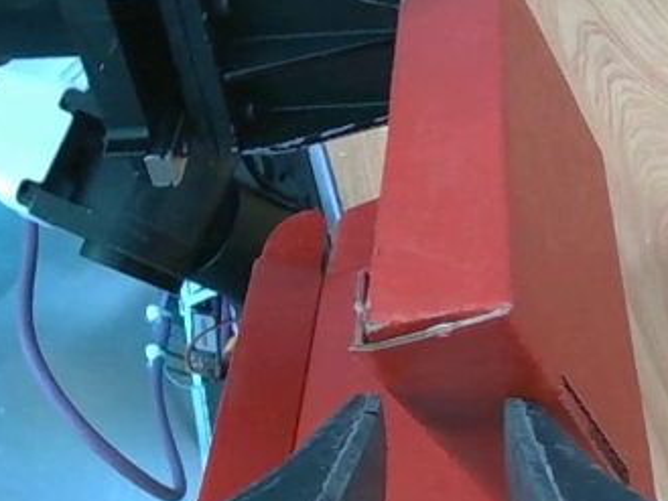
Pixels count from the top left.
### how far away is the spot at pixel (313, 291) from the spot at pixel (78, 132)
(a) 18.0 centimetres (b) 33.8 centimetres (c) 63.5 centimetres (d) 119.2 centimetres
a

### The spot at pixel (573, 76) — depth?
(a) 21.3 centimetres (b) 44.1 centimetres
b

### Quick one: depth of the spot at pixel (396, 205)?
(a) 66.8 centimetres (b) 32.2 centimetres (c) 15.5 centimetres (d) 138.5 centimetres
c

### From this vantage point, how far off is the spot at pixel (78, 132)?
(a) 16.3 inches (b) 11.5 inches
a

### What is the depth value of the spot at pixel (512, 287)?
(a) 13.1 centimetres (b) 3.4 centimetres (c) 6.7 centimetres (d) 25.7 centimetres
a

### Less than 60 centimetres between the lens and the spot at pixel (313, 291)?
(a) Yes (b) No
a

